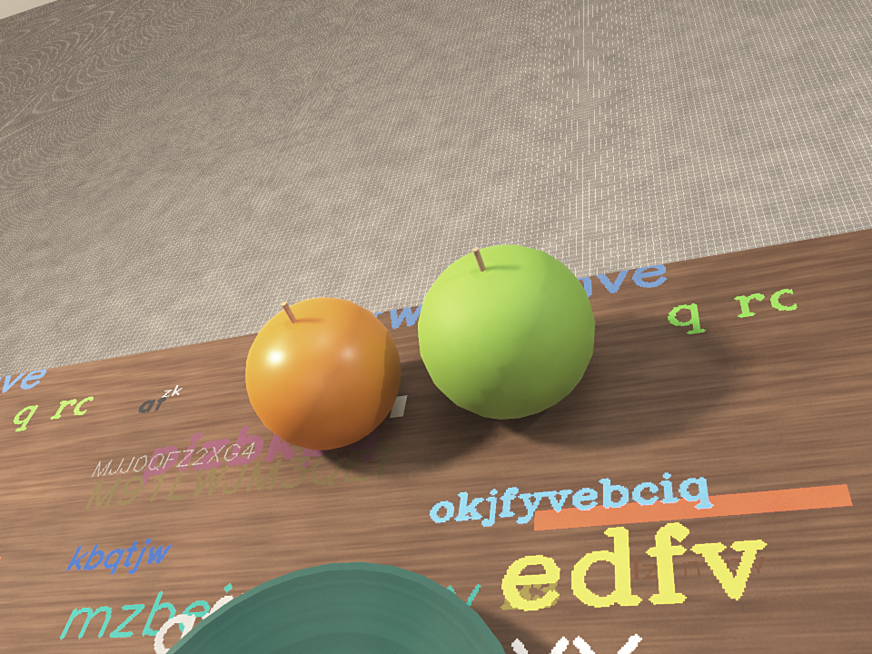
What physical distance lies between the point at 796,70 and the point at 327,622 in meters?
1.78

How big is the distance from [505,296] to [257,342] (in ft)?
0.36

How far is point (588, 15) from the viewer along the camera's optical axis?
2.30 meters

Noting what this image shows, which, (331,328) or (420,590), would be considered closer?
(420,590)

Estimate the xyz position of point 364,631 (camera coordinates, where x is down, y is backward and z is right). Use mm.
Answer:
(105, -289, -25)

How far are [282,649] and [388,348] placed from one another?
12.6cm

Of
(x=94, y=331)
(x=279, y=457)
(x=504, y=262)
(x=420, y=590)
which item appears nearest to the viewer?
(x=420, y=590)

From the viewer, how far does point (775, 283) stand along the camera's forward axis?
364mm

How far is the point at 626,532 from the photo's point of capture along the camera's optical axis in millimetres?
297

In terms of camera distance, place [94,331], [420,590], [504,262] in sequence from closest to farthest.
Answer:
[420,590]
[504,262]
[94,331]

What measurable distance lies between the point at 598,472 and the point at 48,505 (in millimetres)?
271

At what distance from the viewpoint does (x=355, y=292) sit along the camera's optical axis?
167.6 cm

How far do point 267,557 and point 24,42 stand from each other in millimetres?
4768

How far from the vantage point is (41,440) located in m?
0.46

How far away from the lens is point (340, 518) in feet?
1.13

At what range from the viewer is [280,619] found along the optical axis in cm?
29.9

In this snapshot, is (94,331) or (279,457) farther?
(94,331)

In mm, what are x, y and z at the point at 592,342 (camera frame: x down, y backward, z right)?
(6, -333, 62)

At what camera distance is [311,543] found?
0.34 meters

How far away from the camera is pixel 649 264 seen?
1.45m

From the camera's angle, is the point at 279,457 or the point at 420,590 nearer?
the point at 420,590

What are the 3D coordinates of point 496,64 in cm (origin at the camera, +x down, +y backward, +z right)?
(-70.9, -226.4, 16.3)

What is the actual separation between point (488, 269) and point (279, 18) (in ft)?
10.40
